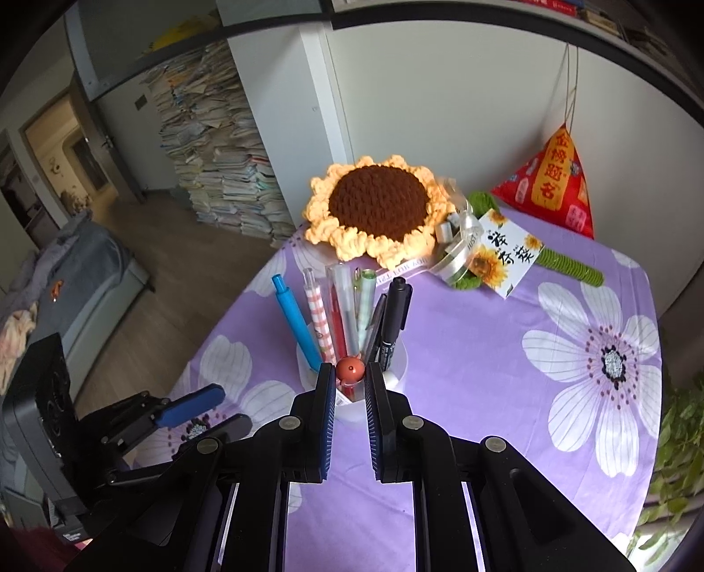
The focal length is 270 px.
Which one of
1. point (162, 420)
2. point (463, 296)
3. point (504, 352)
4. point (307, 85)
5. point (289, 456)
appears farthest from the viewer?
point (307, 85)

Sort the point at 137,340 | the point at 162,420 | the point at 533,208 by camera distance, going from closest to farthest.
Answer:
the point at 162,420 < the point at 533,208 < the point at 137,340

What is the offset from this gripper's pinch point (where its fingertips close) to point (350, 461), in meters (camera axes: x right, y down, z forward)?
(0.000, 0.105, 0.079)

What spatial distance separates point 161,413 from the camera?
0.493ft

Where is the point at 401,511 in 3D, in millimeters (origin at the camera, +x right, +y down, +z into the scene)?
(43, 176, 174)

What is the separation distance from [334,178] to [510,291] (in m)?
0.285

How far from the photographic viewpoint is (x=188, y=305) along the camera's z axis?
3.582 feet

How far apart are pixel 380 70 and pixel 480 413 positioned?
63.1 cm

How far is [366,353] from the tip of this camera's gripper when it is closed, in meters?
0.058

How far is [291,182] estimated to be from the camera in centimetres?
75.6

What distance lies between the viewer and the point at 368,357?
18.7 cm

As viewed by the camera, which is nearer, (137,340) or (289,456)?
(289,456)

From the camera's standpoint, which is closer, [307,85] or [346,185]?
[346,185]

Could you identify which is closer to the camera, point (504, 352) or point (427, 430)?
point (427, 430)

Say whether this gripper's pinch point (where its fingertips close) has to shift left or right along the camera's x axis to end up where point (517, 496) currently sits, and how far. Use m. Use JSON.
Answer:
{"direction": "right", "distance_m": 0.039}

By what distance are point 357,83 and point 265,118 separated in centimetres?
26.9

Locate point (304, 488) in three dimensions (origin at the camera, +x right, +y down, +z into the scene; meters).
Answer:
(-0.040, 0.168, 0.198)

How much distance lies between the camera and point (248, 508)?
0.146 ft

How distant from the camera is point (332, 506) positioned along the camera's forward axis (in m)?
0.186

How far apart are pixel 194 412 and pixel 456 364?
23.5cm

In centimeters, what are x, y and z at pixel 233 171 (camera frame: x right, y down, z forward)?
(-48.7, -54.3, 97.6)

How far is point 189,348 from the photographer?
952mm

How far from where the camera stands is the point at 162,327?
1041 millimetres

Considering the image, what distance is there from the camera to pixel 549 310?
9.97 inches

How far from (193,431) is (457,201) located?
1.340 ft

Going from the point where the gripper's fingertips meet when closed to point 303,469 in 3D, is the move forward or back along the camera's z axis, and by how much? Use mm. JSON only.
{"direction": "back", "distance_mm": 62}

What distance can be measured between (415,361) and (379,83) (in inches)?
22.34
